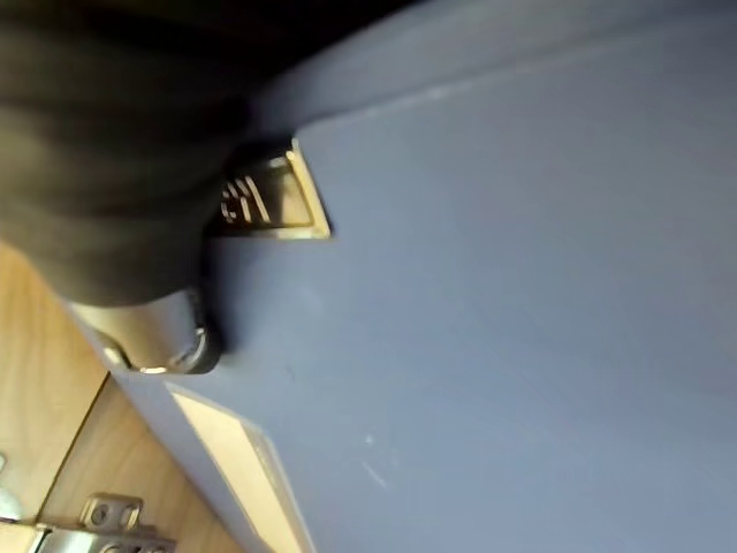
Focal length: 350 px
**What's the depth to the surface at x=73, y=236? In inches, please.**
2.3 in.

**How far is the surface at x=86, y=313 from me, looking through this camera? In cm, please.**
It's 7.4 cm away.

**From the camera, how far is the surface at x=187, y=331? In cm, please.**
Close to 8.9 cm.

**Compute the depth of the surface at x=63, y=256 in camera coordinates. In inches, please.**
Looks like 2.4 in.

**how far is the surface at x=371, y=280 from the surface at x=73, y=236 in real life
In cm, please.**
Approximately 5.0 cm.

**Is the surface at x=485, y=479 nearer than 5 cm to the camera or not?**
no

